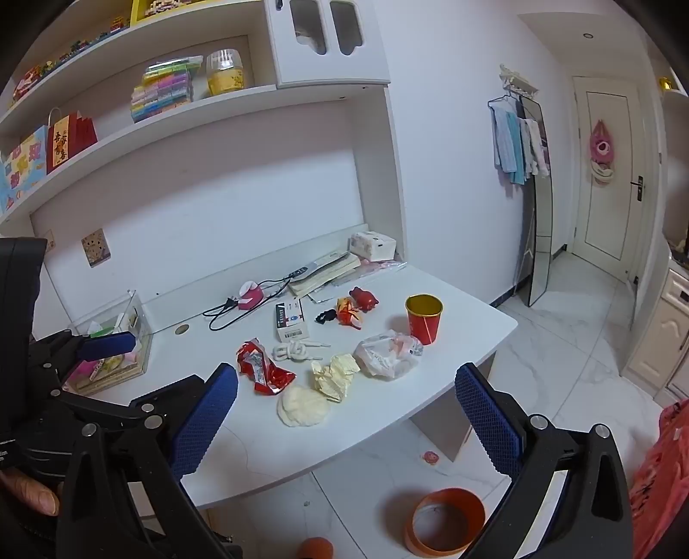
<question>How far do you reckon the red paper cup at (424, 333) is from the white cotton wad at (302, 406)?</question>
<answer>around 25.3 cm</answer>
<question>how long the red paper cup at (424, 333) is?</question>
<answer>around 9.7 cm</answer>
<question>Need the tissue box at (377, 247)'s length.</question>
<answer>around 14.7 cm</answer>
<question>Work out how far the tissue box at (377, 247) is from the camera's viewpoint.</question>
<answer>around 75.9 cm</answer>
